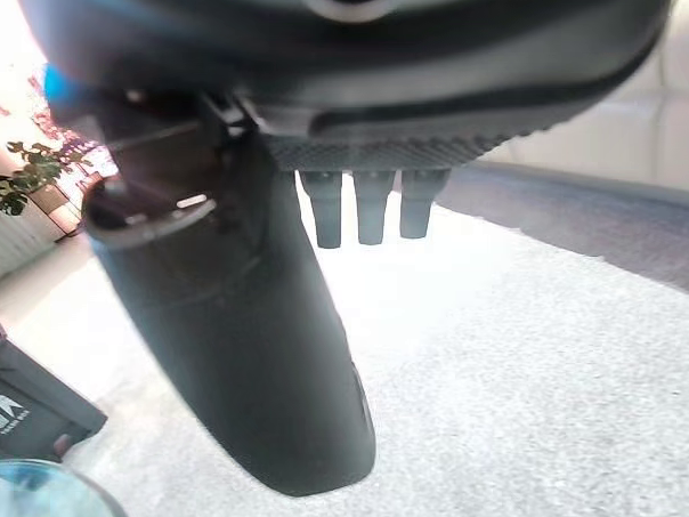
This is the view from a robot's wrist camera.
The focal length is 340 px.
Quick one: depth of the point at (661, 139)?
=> 47.3 centimetres
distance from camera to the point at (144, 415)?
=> 85.6 centimetres
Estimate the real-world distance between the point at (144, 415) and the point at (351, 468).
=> 99.4 centimetres
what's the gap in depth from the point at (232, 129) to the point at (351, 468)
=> 2.3 centimetres
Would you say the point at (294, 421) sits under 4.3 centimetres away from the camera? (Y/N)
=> N
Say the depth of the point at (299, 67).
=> 4.7 centimetres
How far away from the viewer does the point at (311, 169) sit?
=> 7.8 centimetres
